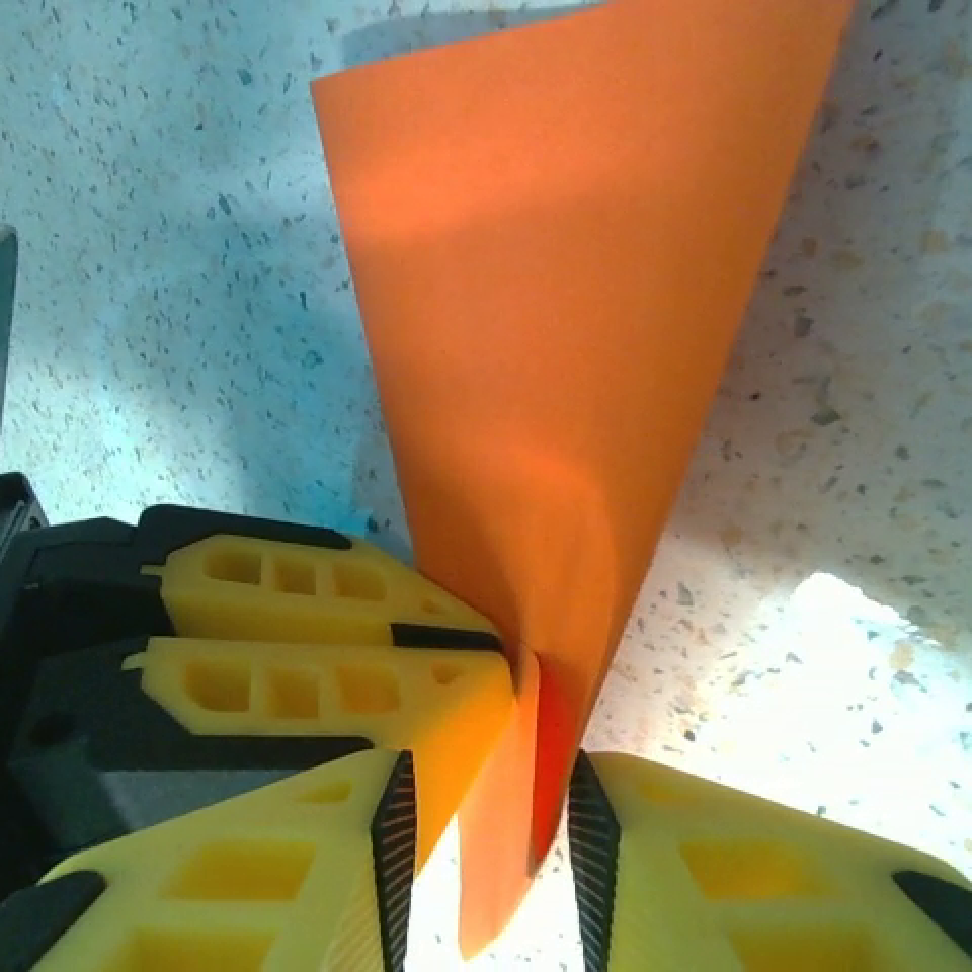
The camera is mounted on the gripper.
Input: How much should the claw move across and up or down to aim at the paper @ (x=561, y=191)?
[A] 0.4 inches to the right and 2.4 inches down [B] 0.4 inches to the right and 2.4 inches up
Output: B
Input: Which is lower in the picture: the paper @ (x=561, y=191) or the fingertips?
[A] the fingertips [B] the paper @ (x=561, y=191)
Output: A
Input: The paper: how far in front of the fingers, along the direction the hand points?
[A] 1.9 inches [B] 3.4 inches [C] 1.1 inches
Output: A
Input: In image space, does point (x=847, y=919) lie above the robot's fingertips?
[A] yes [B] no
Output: B
